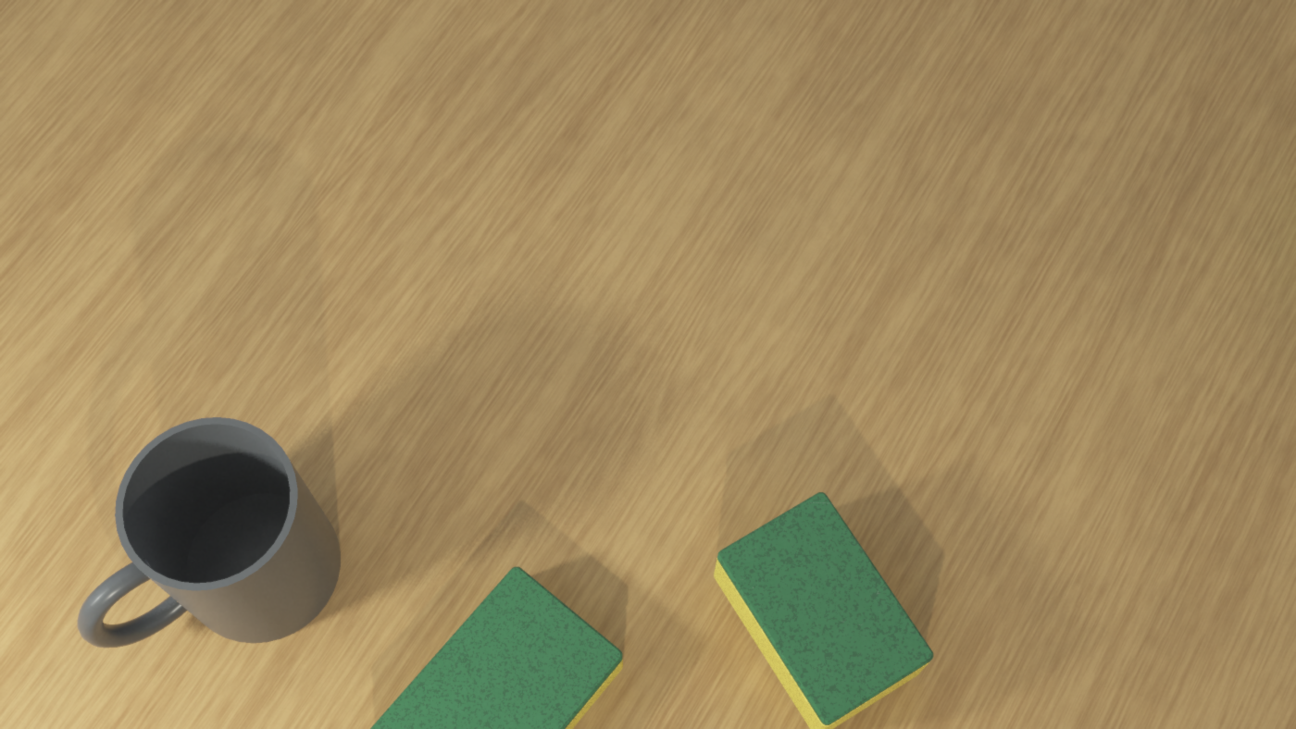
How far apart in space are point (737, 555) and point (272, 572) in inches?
7.74

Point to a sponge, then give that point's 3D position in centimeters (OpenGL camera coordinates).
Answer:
[821,612], at (7.5, -10.7, -64.8)

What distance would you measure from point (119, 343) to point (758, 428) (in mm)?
312

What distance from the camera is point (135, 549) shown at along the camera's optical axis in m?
0.60

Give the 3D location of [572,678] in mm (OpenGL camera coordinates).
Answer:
(-32, -135, -648)

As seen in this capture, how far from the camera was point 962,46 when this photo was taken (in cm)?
80.3

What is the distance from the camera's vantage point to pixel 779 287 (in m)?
0.75

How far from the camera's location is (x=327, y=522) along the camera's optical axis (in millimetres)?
673

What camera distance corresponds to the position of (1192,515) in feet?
2.31

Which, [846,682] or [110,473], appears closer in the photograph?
[846,682]

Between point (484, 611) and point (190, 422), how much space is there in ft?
0.49

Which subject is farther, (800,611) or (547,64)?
(547,64)

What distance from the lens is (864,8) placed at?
81.2cm

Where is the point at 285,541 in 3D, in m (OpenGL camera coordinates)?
(-0.144, -0.070, -0.598)

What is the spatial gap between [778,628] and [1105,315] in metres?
0.24

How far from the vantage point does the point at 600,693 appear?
0.66 m

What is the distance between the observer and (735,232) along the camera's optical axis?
2.492ft

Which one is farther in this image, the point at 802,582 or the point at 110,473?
the point at 110,473
